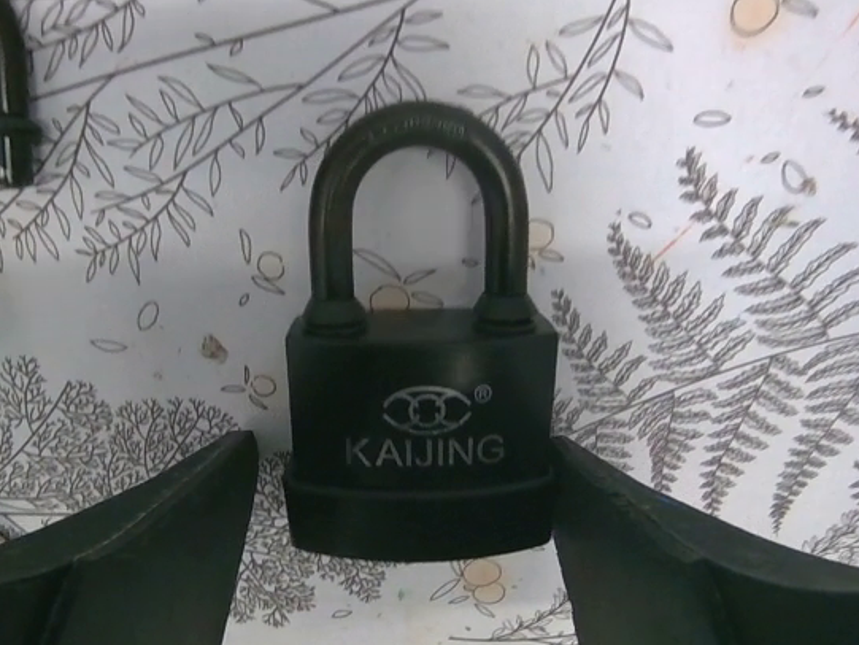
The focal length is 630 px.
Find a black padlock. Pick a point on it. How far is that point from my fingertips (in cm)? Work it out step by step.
Where the fingertips would meet: at (397, 449), depth: about 14.9 cm
Black padlock: at (419, 440), depth: about 12.0 cm
Forward = object depth - fingertip depth = 12.0 - 14.9 = -2.9 cm
Right of the fingertips: about 0.4 cm
Down from the fingertips: about -0.5 cm
Distance = sqrt(forward^2 + right^2 + down^2) = sqrt((-2.9)^2 + 0.4^2 + (-0.5)^2) = 3.0 cm
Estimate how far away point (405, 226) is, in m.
0.13
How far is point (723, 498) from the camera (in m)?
0.16
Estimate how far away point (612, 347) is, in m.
0.14
